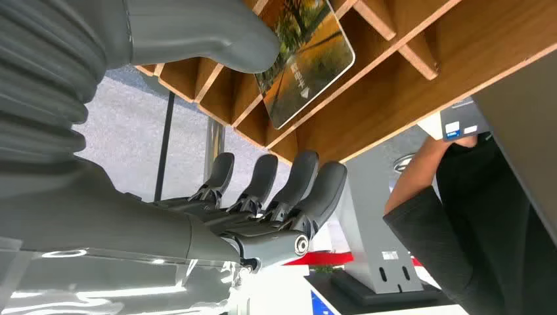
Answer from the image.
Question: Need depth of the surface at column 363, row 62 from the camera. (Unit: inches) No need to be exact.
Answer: about 6 inches

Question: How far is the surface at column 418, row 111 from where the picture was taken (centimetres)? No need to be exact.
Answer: about 14 centimetres

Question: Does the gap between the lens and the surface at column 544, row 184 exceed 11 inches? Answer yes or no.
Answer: no

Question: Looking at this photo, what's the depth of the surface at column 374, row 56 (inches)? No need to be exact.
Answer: about 5 inches

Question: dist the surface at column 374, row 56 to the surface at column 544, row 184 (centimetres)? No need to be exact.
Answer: about 9 centimetres

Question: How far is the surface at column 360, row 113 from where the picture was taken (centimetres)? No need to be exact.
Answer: about 18 centimetres

